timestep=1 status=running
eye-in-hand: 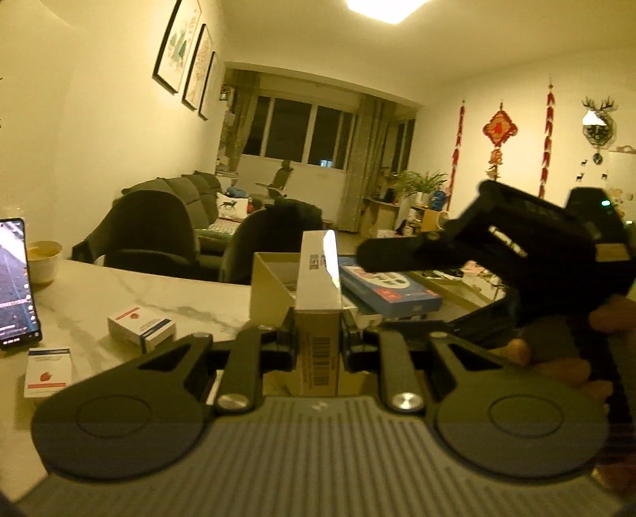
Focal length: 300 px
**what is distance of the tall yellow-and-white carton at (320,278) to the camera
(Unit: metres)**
roughly 0.13 m

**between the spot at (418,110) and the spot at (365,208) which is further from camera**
the spot at (365,208)

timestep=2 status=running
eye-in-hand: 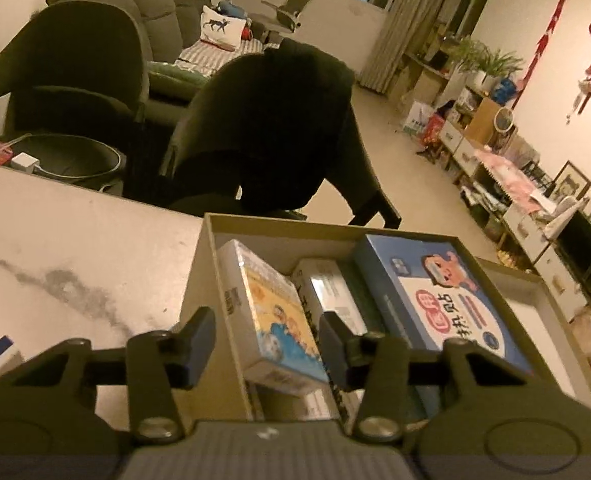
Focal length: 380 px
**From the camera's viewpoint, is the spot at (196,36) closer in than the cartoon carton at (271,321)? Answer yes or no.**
no

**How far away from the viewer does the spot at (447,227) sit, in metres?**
roughly 2.40 m

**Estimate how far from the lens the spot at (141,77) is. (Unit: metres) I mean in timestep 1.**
roughly 1.11 m

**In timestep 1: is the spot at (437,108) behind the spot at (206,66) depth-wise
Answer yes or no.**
yes

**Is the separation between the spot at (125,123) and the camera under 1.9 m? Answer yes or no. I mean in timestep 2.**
yes

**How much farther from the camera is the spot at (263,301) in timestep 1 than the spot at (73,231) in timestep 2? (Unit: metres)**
0.07 m

